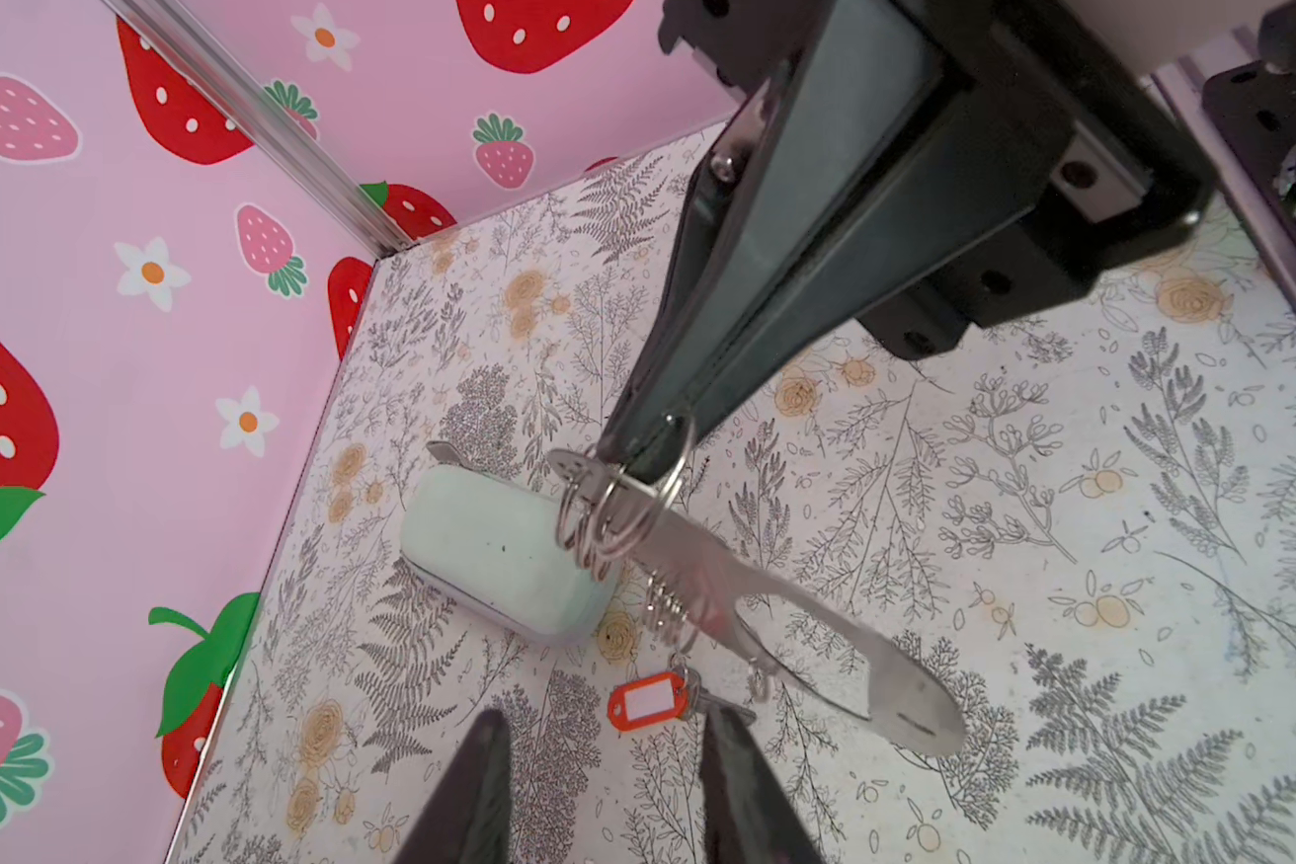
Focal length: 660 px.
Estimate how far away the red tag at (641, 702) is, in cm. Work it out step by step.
True size ≈ 4.7 cm
Opposite edges: (608, 712), (685, 690)
Size in pixels = √((685 − 608)² + (712 − 690)²) = 80 px
Depth = focal length × true size / size in pixels = 660 × 4.7 / 80 = 38.8 cm
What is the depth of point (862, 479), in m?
0.374
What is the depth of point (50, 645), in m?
0.472
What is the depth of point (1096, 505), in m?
0.315
